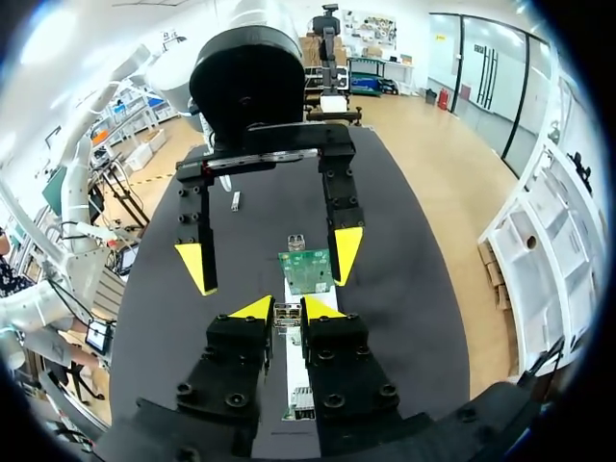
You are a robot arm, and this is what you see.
Question: what depth is the point at (155, 272) at
Answer: ~35.9 cm

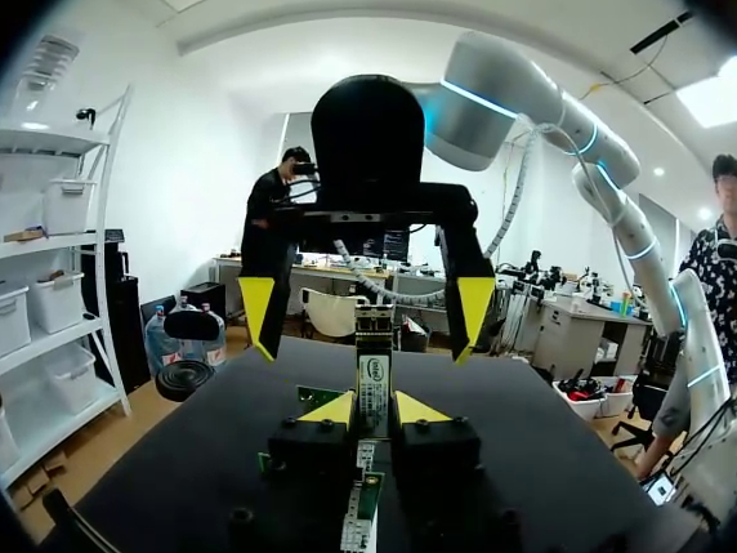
Question: what depth is the point at (486, 364) at
Answer: ~58.9 cm

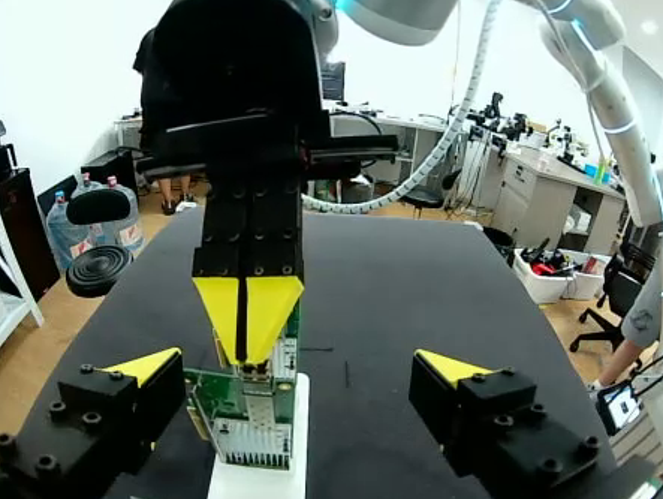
Question: what depth is the point at (89, 253) at
Answer: ~106.6 cm

